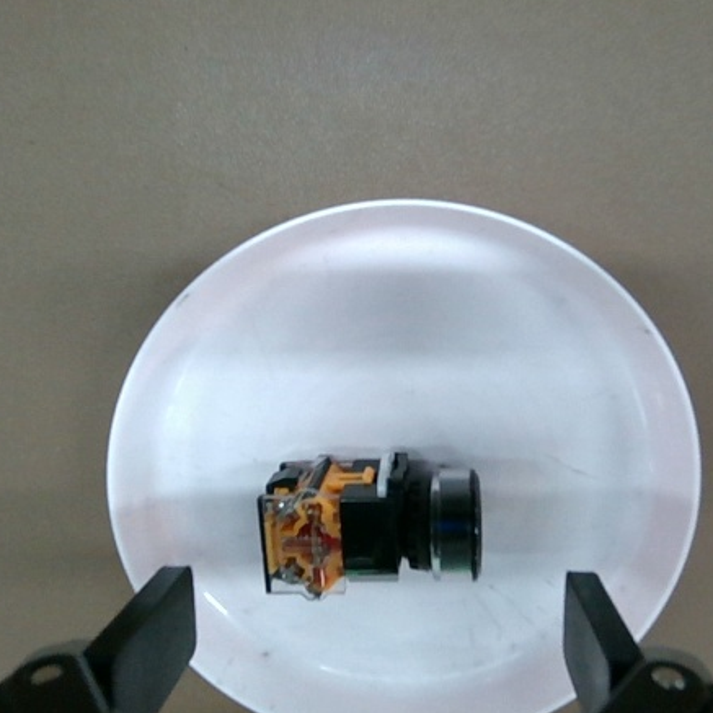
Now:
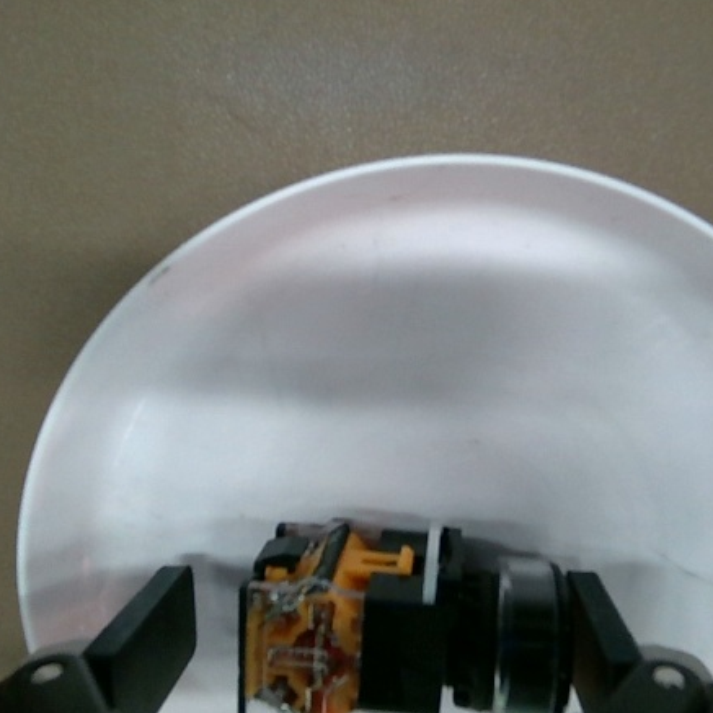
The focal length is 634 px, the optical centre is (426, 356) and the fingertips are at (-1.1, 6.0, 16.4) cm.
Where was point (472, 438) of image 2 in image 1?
[410, 388]
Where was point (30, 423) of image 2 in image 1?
[101, 414]
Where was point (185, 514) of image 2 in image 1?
[216, 463]
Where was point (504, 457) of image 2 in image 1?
[433, 399]
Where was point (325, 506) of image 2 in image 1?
[312, 447]
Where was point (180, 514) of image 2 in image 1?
[212, 464]
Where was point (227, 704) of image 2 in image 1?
[257, 586]
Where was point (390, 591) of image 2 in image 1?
[357, 494]
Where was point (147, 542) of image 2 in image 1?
[192, 485]
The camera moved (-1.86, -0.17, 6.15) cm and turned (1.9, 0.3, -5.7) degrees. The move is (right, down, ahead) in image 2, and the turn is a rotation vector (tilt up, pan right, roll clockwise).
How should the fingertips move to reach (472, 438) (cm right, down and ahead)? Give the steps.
Same point in image 1: (410, 388)
Lens distortion: small
Without the rotation = (410, 388) rotated by (-1.9, -0.3, 5.7) degrees = (402, 407)
Parallax in x = 402 − 472 = -70 px
Pixels from centre = 402 − 426 = -24 px
Depth = (focal length × move right − pixels from centre × move ahead) ÷ parallax = (634 × (-1.86) − (-24) × 6.15) ÷ (-70) = (-1179.24 − (-147.6)) ÷ (-70) = -1031.64 ÷ (-70) = 14.7 cm
Right of the camera = (x − centre x) × depth ÷ focal length = (472 − 426) × 14.7 ÷ 634 = 1.1 cm
Down from the camera = (y − centre y) × depth ÷ focal length = (438 − 356) × 14.7 ÷ 634 = 1.9 cm
Offset = (right, down, depth) − fingertips = (1.1, 1.9, 14.7) − (-1.1, 6.0, 16.4) = (2.2, -4.1, -1.7) cm
Is that point where the fingertips would close? no
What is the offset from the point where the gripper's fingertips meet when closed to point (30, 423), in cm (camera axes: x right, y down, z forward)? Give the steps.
Same point in image 1: (101, 414)
Lens distortion: small
Without the rotation = (101, 414) rotated by (-1.9, -0.3, 5.7) degrees = (91, 402)
Parallax in x = 91 − 30 = 61 px
Pixels from centre = 91 − 426 = -335 px
Depth = (focal length × move right − pixels from centre × move ahead) ÷ parallax = (634 × (-1.86) − (-335) × 6.15) ÷ 61 = (-1179.24 − (-2060.25)) ÷ 61 = 881.01 ÷ 61 = 14.4 cm
Right of the camera = (x − centre x) × depth ÷ focal length = (30 − 426) × 14.4 ÷ 634 = -9.0 cm
Down from the camera = (y − centre y) × depth ÷ focal length = (423 − 356) × 14.4 ÷ 634 = 1.5 cm
Offset = (right, down, depth) − fingertips = (-9.0, 1.5, 14.4) − (-1.1, 6.0, 16.4) = (-7.9, -4.5, -2.0) cm
Is that point where the fingertips would close? no
